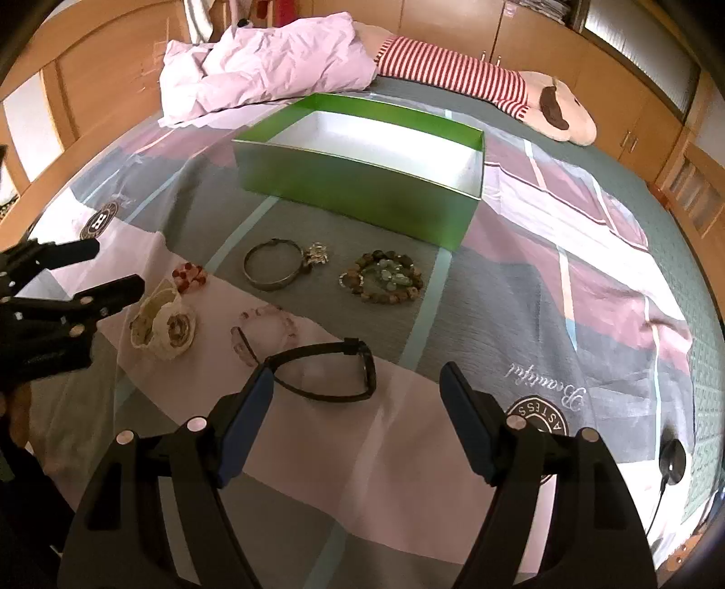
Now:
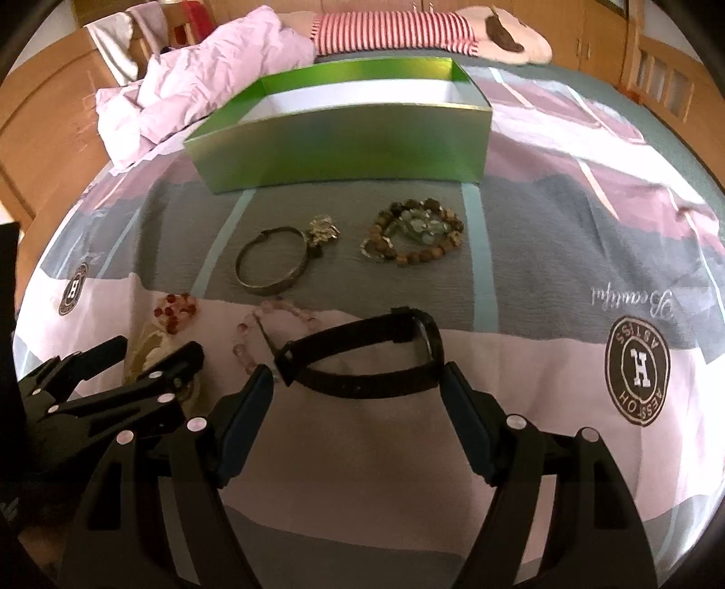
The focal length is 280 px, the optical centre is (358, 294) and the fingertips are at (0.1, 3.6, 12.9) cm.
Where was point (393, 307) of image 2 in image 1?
[347, 336]
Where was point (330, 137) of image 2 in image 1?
[347, 181]
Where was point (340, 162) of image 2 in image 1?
[349, 203]
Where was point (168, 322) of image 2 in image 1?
[181, 284]
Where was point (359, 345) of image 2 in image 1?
[317, 353]
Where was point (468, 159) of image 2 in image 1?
[451, 232]
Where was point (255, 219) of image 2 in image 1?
[270, 225]
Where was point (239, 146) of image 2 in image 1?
[276, 161]
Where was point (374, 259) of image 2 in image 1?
[346, 289]
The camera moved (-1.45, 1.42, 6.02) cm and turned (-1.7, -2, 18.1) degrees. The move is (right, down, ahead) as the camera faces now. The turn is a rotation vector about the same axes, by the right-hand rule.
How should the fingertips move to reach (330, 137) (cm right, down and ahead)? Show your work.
Same point in image 1: (347, 181)
Lens distortion: too large to triangulate
Estimated depth ≈ 19.3 cm
Right of the camera ≈ -2.2 cm
Down from the camera ≈ -12.3 cm
From the fingertips = (right, down, depth) - fingertips = (-2.2, -12.3, 19.3) - (0.1, 3.6, 12.9) = (-2.3, -15.9, 6.4) cm
Is that point where the fingertips would close? no
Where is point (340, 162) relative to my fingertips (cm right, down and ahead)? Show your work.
Same point in image 1: (349, 203)
Lens distortion: too large to triangulate
Estimated depth ≈ 21.4 cm
Right of the camera ≈ -1.6 cm
Down from the camera ≈ -11.0 cm
From the fingertips = (right, down, depth) - fingertips = (-1.6, -11.0, 21.4) - (0.1, 3.6, 12.9) = (-1.7, -14.6, 8.5) cm
Is that point where the fingertips would close? no
